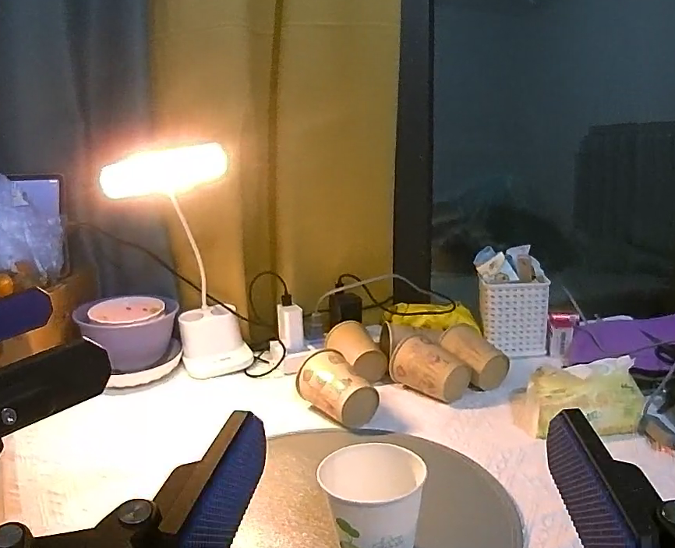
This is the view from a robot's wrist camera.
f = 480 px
The distance from the camera to the purple bowl at (129,348) is 61.4 cm.
Taking the point at (612,472) as the reference, the lit desk lamp at (166,170) is farther away by 45.5 cm.
In this image, the point at (403,371) is behind the tissue pack at (583,396) by roughly 14.4 cm.
In camera coordinates, the point at (478,202) has a depth of 80.7 cm.
Looking through the camera, the point at (75,243) is about 71.7 cm away.
